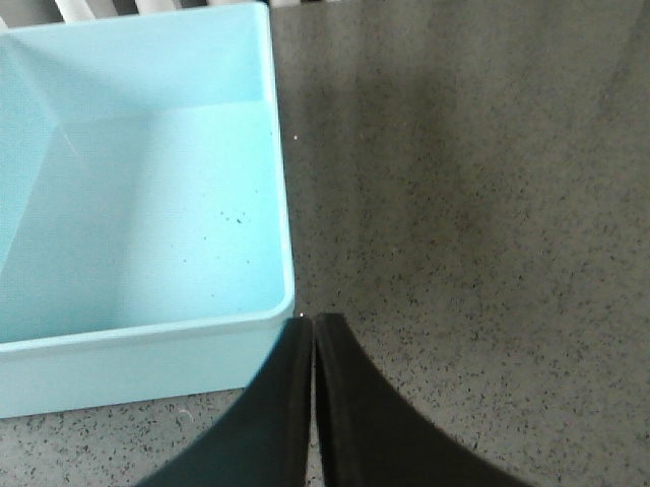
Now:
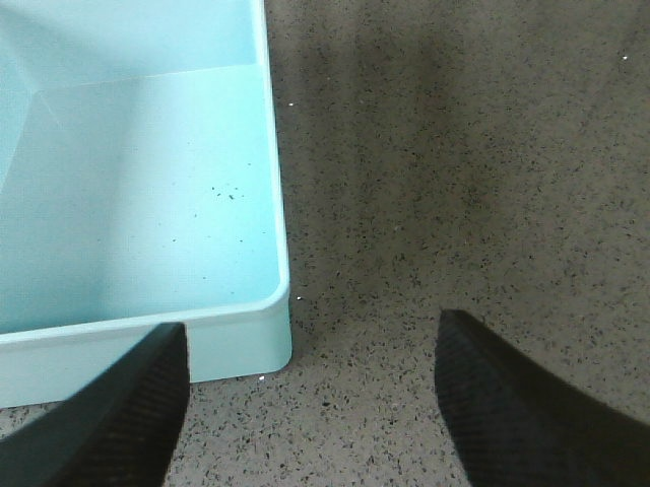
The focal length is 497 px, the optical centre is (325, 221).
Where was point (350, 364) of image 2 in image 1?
hidden
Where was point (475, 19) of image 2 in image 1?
[467, 62]
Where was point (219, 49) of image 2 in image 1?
[229, 87]
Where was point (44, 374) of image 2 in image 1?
[63, 379]
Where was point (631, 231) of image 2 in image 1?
[614, 254]
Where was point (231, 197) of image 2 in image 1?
[238, 221]
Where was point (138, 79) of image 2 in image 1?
[153, 114]
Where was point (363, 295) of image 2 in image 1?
[362, 312]
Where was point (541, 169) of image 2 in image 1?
[530, 197]
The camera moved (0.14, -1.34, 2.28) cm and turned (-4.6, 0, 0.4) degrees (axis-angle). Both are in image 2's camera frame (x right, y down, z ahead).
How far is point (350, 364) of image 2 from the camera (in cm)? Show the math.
In image 1: hidden, so can't triangulate
Depth ≈ 29.9 cm
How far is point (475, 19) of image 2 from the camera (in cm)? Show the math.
In image 1: (467, 62)
Lens distortion: small
Corrected for the turn = (467, 62) rotated by (4.6, 0, -0.4) degrees = (470, 16)
Disparity in x = 470 - 475 = -5 px, too small to triangulate
Depth ≈ 49.3 cm
